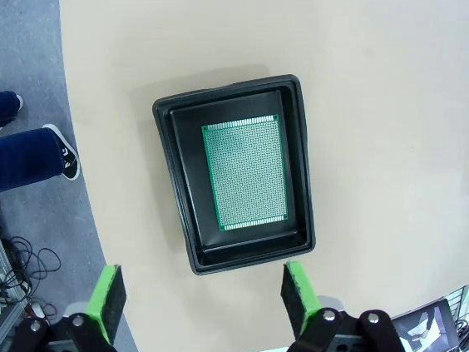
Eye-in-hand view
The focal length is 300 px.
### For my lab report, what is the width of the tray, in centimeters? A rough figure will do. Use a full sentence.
The breadth of the tray is about 13 cm.

